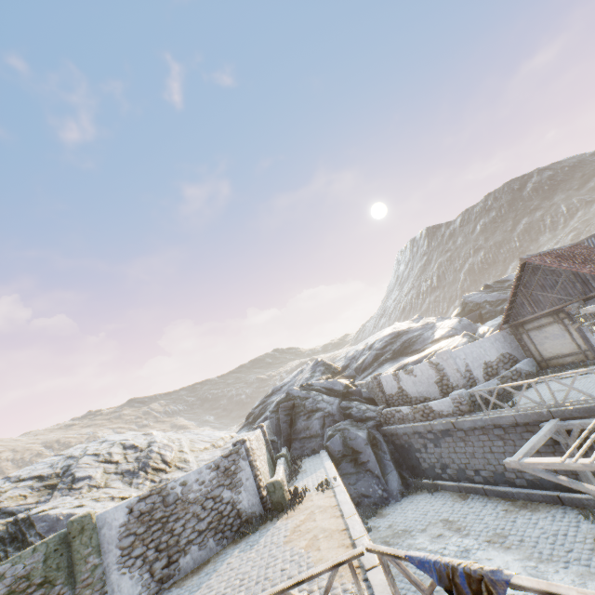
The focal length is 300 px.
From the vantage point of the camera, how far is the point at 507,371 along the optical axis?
16266 mm

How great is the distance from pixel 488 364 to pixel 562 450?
18.8 feet

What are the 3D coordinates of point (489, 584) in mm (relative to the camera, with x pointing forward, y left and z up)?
(3719, -2400, -3585)

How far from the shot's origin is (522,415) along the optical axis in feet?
39.8

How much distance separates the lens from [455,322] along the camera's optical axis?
1200 inches

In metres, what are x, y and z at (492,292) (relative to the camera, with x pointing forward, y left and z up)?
(35.00, -22.91, 0.60)

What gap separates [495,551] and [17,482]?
2330 cm

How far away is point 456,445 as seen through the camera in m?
15.0

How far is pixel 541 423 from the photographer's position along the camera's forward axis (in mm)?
11086

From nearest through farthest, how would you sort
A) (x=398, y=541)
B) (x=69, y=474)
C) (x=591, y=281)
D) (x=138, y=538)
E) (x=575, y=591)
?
(x=575, y=591) → (x=138, y=538) → (x=398, y=541) → (x=591, y=281) → (x=69, y=474)

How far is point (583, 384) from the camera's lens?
40.8 feet

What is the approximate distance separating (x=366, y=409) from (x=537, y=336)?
36.9 feet

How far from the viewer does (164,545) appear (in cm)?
1030

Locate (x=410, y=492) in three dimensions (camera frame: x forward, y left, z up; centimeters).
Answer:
(1675, -636, -1097)

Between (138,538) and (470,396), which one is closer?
(138,538)

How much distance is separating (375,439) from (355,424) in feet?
5.18

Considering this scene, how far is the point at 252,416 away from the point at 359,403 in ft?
48.6

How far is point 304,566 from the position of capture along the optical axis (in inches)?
308

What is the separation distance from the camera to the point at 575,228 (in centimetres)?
7188

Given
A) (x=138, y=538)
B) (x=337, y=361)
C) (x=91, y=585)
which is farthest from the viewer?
(x=337, y=361)

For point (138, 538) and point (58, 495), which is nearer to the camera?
point (138, 538)

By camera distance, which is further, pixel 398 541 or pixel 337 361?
pixel 337 361

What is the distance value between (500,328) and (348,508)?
13402 mm
